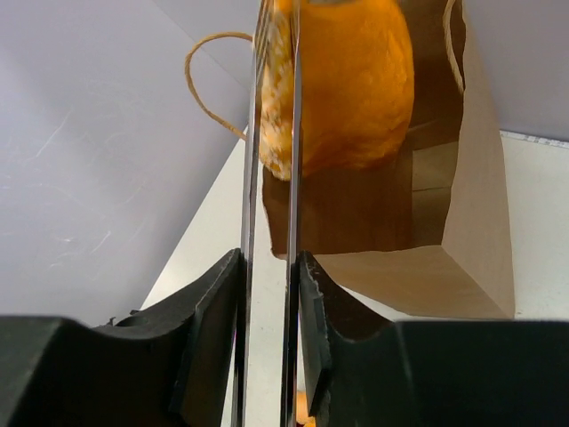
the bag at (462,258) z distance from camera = 20.8 centimeters.
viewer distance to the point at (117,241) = 78.5 centimeters.
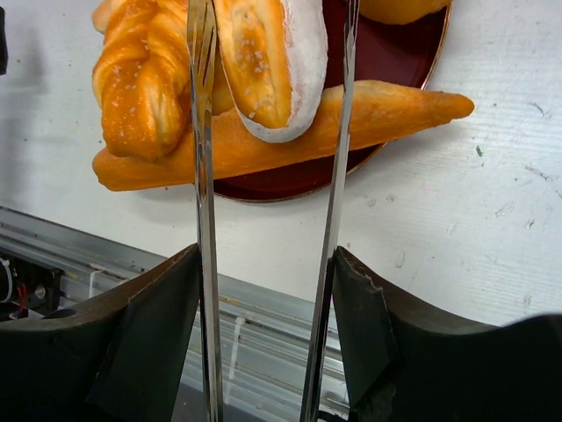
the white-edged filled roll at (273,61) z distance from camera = 19.5 centimeters.
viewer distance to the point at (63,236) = 46.5 centimeters.
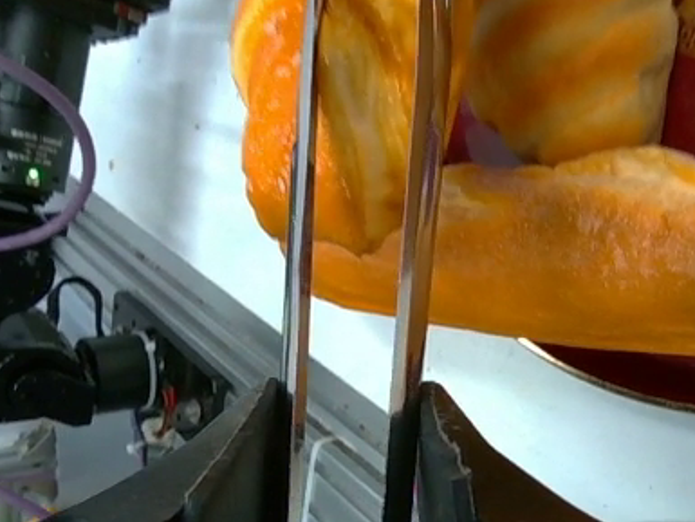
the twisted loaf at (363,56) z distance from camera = 15.5 centimeters.
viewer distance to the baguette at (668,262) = 17.4 centimeters.
